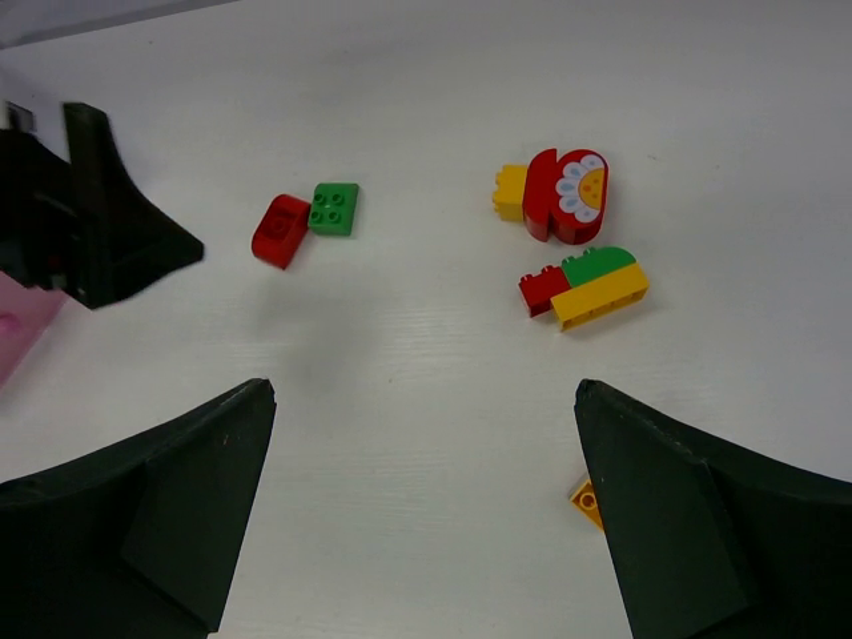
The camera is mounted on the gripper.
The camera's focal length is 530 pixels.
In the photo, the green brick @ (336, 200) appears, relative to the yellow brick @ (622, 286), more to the left.
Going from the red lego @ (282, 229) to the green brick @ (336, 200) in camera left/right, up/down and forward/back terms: 4.4 cm right, 2.5 cm up and 0.2 cm forward.
